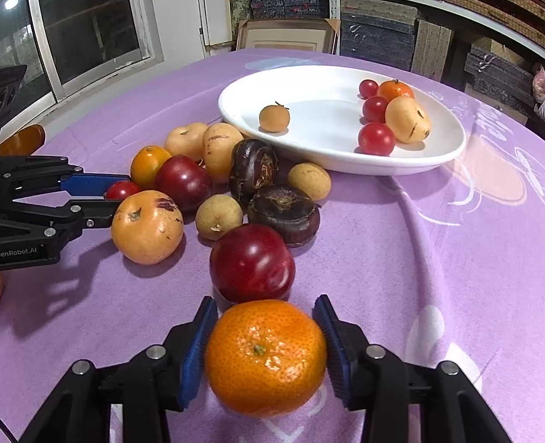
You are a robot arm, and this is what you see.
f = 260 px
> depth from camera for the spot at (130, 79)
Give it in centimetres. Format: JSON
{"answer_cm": 107.1}
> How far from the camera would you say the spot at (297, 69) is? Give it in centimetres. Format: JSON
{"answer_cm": 32.2}
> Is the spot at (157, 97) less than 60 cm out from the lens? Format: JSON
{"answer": true}
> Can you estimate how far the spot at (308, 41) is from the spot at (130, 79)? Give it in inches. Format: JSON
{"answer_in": 37.7}
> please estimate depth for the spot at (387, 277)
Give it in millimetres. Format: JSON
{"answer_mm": 138}
